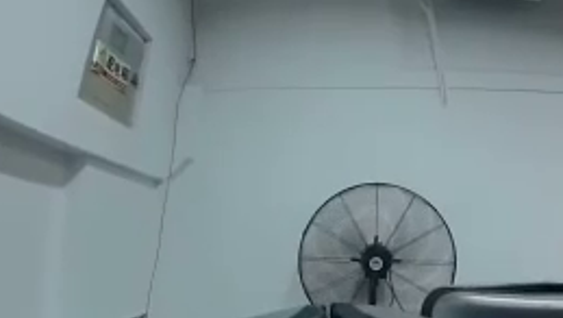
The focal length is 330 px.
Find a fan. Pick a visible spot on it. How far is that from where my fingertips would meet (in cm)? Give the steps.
Where the fingertips would meet: pixel (343, 288), depth ≈ 11.0 cm
Fan: pixel (381, 247), depth ≈ 156.1 cm
Forward = object depth - fingertip depth = 156.1 - 11.0 = 145.1 cm
Right of the fingertips ≈ 29.1 cm
Down from the fingertips ≈ 48.9 cm
Straight-line distance = √(forward² + right² + down²) = √(145.1² + 29.1² + 48.9²) = 155.9 cm
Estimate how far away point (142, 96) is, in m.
1.616
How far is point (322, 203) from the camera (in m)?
1.666
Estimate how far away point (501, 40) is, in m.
2.167
